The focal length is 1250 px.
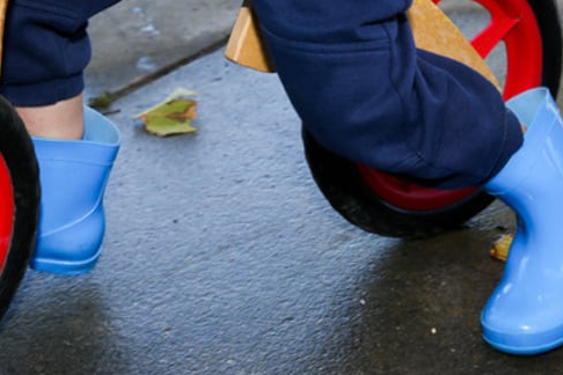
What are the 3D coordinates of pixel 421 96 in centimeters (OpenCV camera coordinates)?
(20, -13, 179)

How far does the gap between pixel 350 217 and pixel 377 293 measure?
151mm

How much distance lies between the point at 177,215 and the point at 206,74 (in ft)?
2.12

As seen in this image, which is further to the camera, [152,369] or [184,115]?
[184,115]

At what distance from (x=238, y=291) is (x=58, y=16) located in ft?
1.91

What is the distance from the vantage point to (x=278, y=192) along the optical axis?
244 centimetres

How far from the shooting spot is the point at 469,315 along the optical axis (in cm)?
209

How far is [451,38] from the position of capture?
2.02m

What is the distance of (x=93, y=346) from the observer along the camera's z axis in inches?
79.3

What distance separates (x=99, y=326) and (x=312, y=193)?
1.87ft

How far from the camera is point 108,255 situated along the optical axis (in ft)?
7.40

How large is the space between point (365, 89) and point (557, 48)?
0.80 metres

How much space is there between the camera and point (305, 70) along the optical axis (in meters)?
1.70

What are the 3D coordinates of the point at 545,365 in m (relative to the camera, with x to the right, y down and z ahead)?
(0.40, 0.27, 1.96)

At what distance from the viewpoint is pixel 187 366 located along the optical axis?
1.97 m

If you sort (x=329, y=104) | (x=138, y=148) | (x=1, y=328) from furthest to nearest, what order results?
(x=138, y=148) → (x=1, y=328) → (x=329, y=104)

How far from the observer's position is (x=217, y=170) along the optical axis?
2.52 meters

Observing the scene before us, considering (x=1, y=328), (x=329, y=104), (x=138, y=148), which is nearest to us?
(x=329, y=104)

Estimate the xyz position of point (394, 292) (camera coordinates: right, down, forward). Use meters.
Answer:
(0.19, 0.18, 2.14)

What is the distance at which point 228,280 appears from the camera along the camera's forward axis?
217 cm

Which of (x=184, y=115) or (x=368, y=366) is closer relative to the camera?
(x=368, y=366)

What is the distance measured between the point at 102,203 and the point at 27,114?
261mm

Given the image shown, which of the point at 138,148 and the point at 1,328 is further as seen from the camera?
the point at 138,148
